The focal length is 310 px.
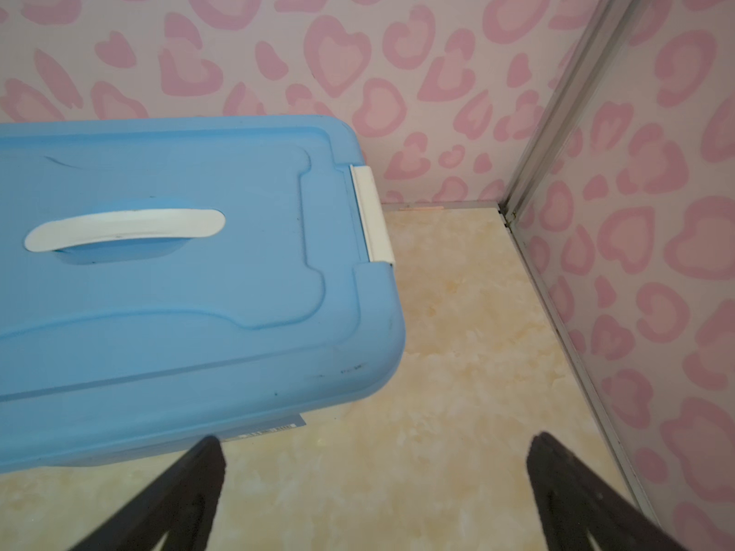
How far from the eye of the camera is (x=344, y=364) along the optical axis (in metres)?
0.162

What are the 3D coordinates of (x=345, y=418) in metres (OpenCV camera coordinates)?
(-0.022, 0.138, 0.317)

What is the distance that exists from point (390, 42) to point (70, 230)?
338 mm

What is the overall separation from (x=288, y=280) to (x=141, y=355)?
3.25 inches

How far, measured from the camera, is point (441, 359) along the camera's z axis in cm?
35.7

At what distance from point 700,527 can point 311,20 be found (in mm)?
612

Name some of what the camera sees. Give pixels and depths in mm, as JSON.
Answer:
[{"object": "blue-lidded box", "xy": [151, 286], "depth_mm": 182}]

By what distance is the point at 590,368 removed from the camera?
40.7 centimetres

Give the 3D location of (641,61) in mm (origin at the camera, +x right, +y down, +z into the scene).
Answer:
(293, -214, 323)

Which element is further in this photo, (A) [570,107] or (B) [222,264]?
(A) [570,107]

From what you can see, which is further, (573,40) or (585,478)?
(573,40)

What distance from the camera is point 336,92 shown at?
1.244 ft

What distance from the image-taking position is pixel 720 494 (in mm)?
274

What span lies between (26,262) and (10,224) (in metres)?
0.038

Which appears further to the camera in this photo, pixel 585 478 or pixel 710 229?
pixel 710 229

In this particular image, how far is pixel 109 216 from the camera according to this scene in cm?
20.7

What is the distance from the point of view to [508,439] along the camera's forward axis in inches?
12.38

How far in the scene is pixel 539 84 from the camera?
0.395m
